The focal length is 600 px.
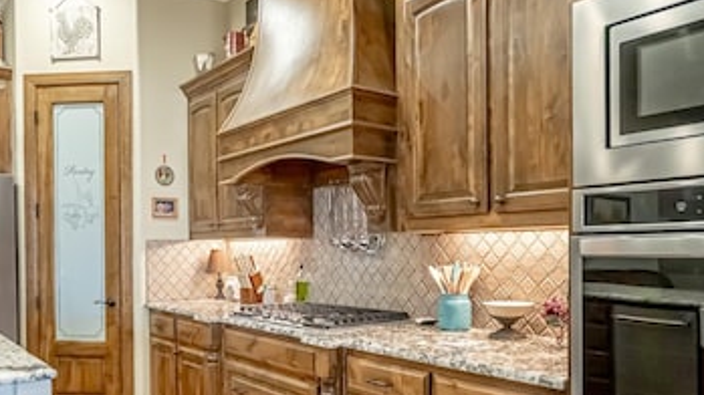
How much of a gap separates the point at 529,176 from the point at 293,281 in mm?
2359

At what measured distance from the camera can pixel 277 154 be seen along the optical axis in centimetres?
329

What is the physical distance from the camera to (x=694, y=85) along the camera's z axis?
148 centimetres

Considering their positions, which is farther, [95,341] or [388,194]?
[95,341]

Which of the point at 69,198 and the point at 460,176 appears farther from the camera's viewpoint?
the point at 69,198

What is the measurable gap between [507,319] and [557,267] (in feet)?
0.98

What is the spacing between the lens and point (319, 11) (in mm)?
3187

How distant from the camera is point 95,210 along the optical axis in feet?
15.1

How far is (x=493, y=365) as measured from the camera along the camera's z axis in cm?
193

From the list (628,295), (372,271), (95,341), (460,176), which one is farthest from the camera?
(95,341)

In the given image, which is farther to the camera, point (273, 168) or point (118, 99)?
point (118, 99)

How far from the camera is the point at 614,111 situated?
1.64 m

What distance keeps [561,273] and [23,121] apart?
410 cm

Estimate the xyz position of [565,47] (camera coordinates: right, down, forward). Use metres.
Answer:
(0.74, -0.51, 2.14)

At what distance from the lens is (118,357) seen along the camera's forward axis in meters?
4.43

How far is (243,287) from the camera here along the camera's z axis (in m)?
4.40

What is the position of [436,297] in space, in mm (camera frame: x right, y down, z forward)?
(434, 517, 3044)

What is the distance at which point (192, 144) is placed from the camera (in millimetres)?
4757

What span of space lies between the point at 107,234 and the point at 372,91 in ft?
8.86

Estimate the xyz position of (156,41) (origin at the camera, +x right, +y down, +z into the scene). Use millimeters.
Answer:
(-1506, -1185, 4780)

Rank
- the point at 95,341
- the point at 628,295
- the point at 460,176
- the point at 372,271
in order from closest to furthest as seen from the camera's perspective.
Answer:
1. the point at 628,295
2. the point at 460,176
3. the point at 372,271
4. the point at 95,341

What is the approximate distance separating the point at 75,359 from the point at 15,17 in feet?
8.67

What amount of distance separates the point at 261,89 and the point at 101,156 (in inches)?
71.1
